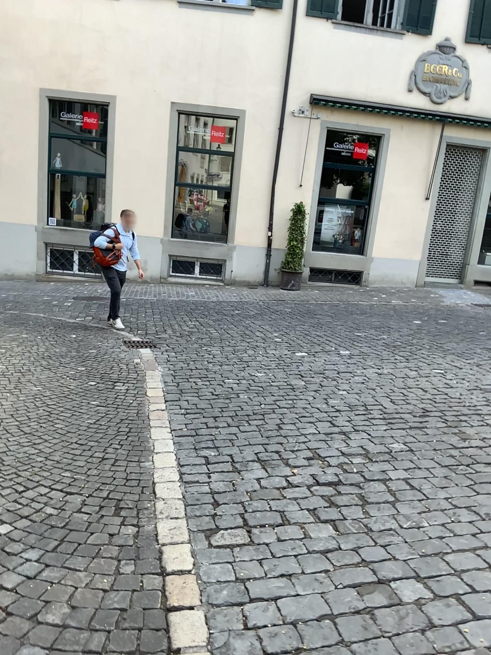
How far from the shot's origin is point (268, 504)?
285cm

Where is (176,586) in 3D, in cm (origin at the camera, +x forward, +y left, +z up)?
(213, 27, -102)

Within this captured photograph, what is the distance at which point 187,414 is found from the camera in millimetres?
4223

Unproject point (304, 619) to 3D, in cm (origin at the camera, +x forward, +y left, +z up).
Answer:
(197, -21, -106)

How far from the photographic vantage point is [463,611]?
203 centimetres

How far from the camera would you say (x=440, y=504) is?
2.89m

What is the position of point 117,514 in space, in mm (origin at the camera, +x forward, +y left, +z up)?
(2662, 630, -922)

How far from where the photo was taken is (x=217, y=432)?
3.86 metres

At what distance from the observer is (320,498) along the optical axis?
2926 millimetres

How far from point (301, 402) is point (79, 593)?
2.81 m

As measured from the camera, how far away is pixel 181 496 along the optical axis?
9.49 feet

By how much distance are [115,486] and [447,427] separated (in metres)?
2.49

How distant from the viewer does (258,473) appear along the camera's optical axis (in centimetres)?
322

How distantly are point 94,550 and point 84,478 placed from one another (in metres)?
0.74

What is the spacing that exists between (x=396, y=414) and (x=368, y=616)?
98.4 inches

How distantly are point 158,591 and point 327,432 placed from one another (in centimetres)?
207

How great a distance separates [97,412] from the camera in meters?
4.17
